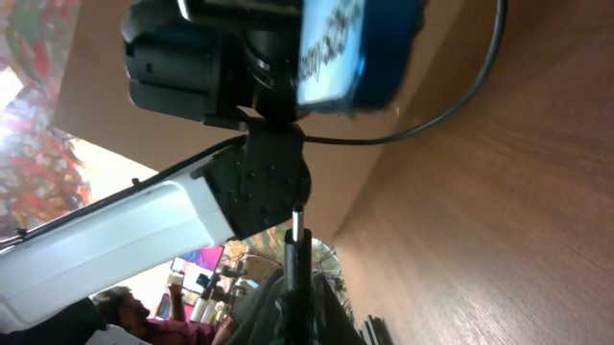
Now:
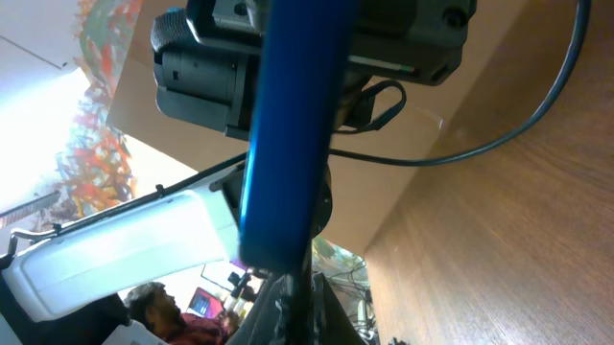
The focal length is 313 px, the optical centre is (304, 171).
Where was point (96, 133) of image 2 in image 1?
[35, 139]
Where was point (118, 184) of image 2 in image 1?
[66, 193]
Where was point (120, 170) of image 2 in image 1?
[67, 177]
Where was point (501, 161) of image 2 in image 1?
[455, 142]
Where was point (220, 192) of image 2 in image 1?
[202, 178]
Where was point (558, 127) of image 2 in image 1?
[503, 108]
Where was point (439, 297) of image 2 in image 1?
[408, 272]
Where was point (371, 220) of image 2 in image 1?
[339, 208]
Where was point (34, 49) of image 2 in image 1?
out of view
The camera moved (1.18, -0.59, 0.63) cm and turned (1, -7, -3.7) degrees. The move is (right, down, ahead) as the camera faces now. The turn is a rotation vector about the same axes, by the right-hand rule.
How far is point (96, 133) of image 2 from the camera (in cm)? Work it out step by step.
Match in image 1: (35, 139)
Lens distortion: small
Corrected for the turn = (35, 139) rotated by (-1, 7, 3.7) degrees = (98, 133)
Shift in x = 98 − 96 = 2 px, too small to triangulate
Estimated depth ≈ 270.4 cm
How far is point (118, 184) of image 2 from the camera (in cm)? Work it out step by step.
Match in image 1: (66, 193)
Lens distortion: small
Corrected for the turn = (66, 193) rotated by (-1, 7, 3.7) degrees = (120, 184)
Shift in x = 120 − 118 = 2 px, too small to triangulate
Estimated depth ≈ 282.8 cm
